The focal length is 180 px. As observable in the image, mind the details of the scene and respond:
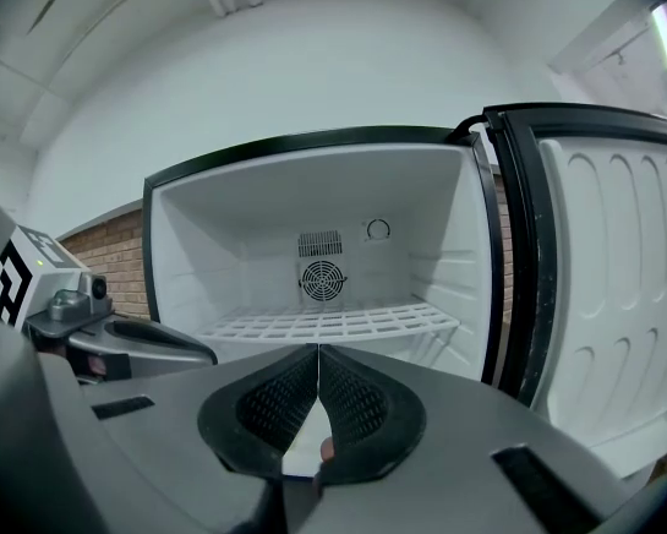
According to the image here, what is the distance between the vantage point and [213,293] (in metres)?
0.28

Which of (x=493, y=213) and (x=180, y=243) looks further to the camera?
(x=180, y=243)

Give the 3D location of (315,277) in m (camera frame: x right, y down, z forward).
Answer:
(-0.037, 0.022, 0.374)

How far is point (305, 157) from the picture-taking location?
0.518 feet

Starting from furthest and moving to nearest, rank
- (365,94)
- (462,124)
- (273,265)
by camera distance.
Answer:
(365,94) > (273,265) > (462,124)

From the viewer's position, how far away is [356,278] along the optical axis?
0.38 meters

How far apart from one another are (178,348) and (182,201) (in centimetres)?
19.0

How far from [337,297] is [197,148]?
26.51 inches

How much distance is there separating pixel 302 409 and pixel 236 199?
0.25m

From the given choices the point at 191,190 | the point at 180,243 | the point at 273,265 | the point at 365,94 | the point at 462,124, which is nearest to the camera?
the point at 462,124

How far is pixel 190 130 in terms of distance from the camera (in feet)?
1.53

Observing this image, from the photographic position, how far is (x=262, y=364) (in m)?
0.08

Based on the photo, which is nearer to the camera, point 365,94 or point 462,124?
point 462,124

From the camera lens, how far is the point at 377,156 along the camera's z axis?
0.537ft

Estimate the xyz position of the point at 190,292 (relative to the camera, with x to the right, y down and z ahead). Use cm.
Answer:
(-20.4, 3.9, 22.3)

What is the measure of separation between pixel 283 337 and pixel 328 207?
21.7cm

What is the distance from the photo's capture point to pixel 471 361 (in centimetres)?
18.1

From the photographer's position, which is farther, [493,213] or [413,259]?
[413,259]

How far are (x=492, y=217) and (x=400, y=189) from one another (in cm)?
12.7

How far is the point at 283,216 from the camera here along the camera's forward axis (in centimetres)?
32.7

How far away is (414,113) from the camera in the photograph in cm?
44.7

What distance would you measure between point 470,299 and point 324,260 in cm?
26.3

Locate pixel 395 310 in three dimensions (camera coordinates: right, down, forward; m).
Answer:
(0.100, 0.070, 0.287)
